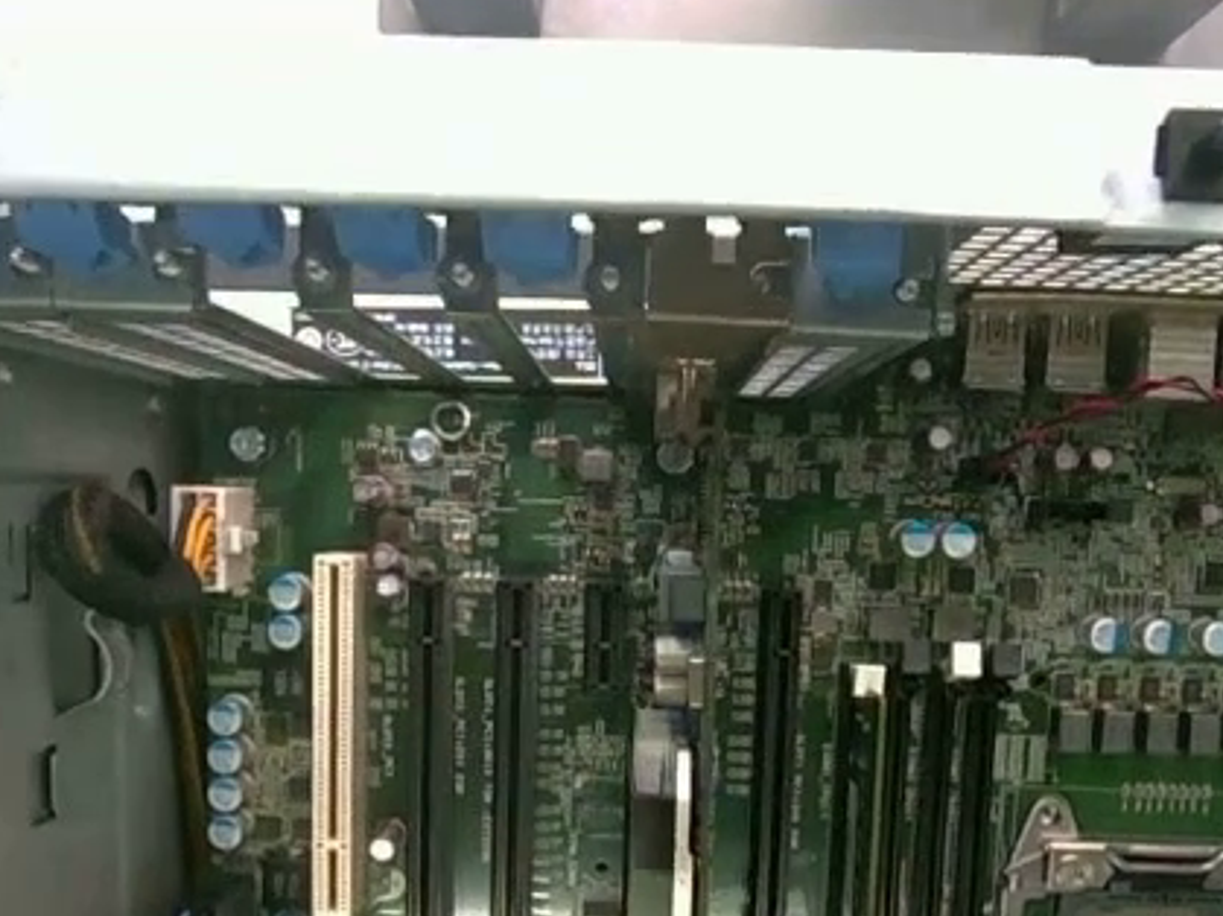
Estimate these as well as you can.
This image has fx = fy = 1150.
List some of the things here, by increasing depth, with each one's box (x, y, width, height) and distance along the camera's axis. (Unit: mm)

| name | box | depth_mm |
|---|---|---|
| cylindrical capacitor | [940, 519, 41, 41] | 262 |
| cylindrical capacitor | [1133, 616, 43, 40] | 264 |
| cylindrical capacitor | [896, 519, 44, 41] | 265 |
| cylindrical capacitor | [266, 572, 43, 41] | 266 |
| cylindrical capacitor | [1080, 616, 47, 40] | 266 |
| cylindrical capacitor | [266, 613, 38, 38] | 266 |
| cylindrical capacitor | [207, 691, 47, 47] | 268 |
| cylindrical capacitor | [207, 738, 41, 38] | 268 |
| cylindrical capacitor | [207, 776, 41, 38] | 268 |
| cylindrical capacitor | [207, 814, 44, 38] | 269 |

